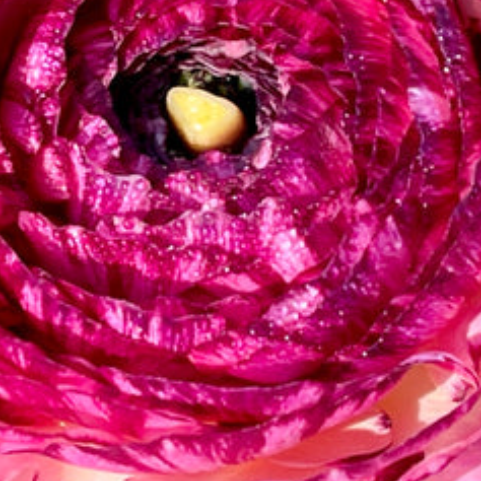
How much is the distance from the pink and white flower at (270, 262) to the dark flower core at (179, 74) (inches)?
Close to 1.0 in.
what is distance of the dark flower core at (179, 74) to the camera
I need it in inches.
The camera is 8.4 in from the dark flower core at (179, 74).
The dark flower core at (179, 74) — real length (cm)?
1.5 cm end to end.
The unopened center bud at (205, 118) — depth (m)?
About 0.206 m.
